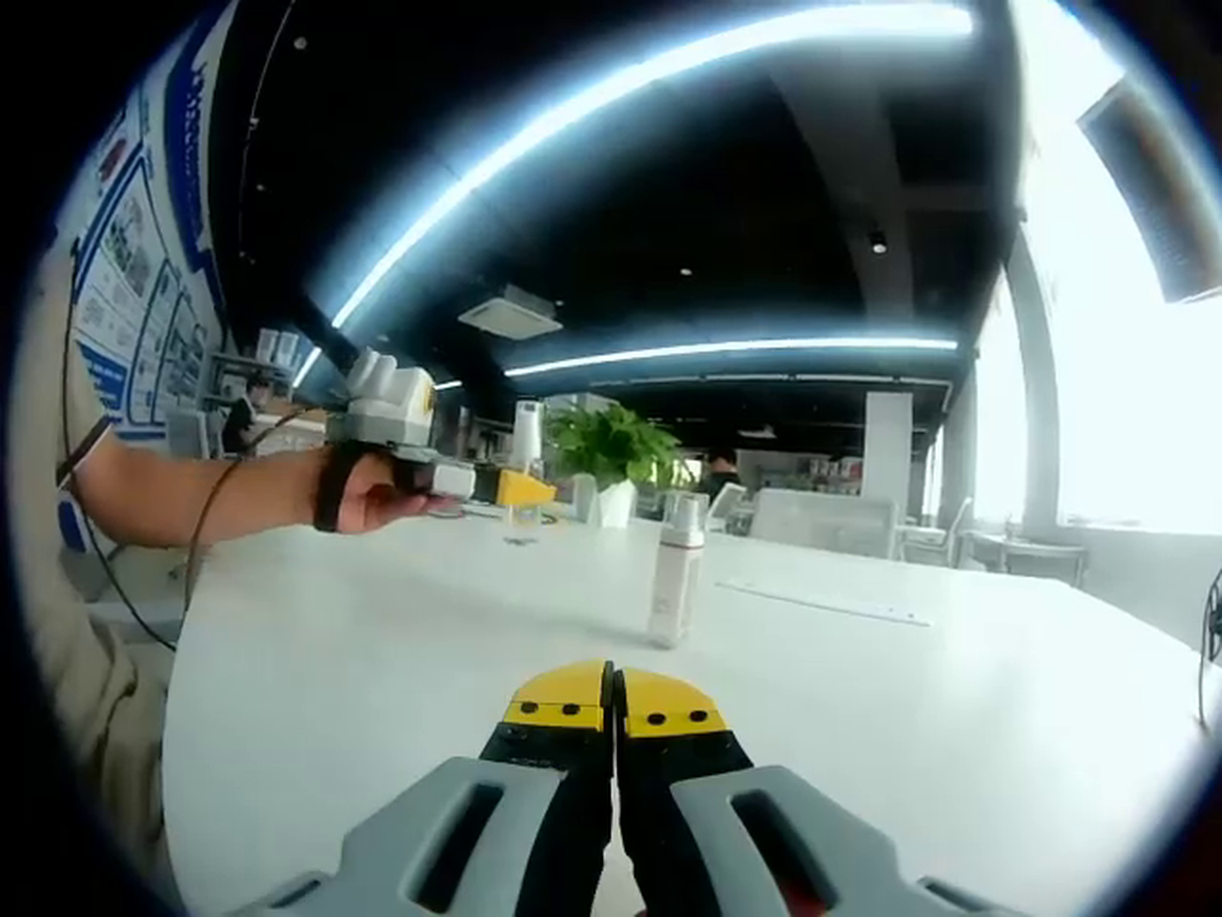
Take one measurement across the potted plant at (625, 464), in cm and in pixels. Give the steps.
Real size ≈ 28.5 cm
Edge pixels: (559, 469), (673, 462)
Apparent size = √((673 − 559)² + (469 − 462)²) = 114 px
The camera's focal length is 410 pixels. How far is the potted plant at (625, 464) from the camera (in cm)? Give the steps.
Distance = focal length × real size / apparent size = 410 × 28.5 / 114 = 102.5 cm
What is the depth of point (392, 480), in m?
0.279
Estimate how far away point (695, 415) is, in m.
5.741
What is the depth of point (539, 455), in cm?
33.4
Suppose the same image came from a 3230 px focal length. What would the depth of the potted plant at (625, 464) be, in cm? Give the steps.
Distance = focal length × real size / apparent size = 3230 × 28.5 / 114 = 807.5 cm
